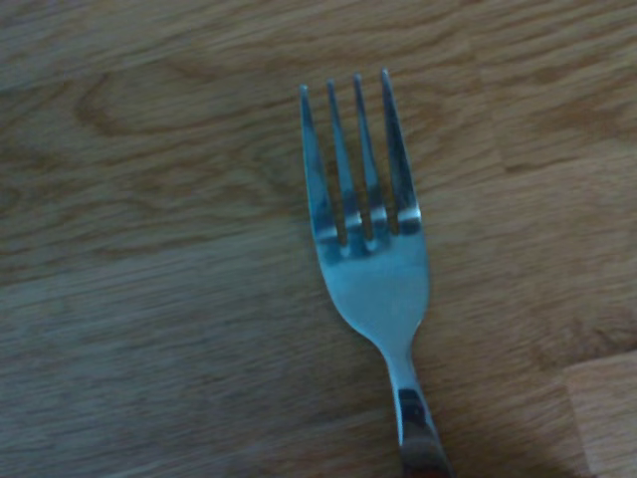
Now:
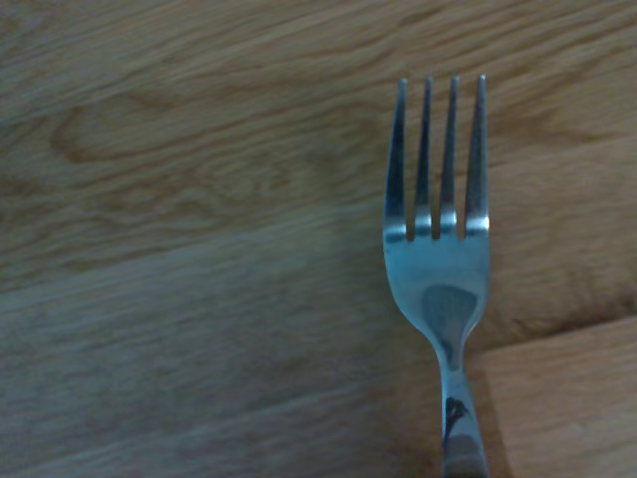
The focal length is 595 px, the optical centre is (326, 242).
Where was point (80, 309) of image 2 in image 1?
[111, 304]
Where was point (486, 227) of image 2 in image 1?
moved
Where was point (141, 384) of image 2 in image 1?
[183, 391]
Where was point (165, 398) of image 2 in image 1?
[211, 407]
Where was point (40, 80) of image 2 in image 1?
[63, 39]
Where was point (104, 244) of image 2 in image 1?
[139, 231]
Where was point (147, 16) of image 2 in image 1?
out of view
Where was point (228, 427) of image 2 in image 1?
[282, 439]
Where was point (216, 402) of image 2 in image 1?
[269, 411]
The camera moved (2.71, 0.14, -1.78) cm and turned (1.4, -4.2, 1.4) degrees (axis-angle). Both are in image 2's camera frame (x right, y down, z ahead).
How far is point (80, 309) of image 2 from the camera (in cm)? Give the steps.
Same point in image 1: (111, 304)
Lens distortion: small
Corrected for the turn = (111, 304) rotated by (-1.4, 4.2, -1.4) degrees = (160, 322)
Parallax in x = 160 - 80 = 80 px
Pixels from centre = 160 - 326 = -166 px
Depth = (focal length · move right - pixels from centre · move ahead) / parallax = (595 · 2.71 - (-166) · (-1.78)) / 80 = (1612.45 - 295.48) / 80 = 1316.97 / 80 = 16.5 cm
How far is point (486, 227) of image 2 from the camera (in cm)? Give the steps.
Same point in image 1: it moved, so can't triangulate
Estimated depth ≈ 15.5 cm
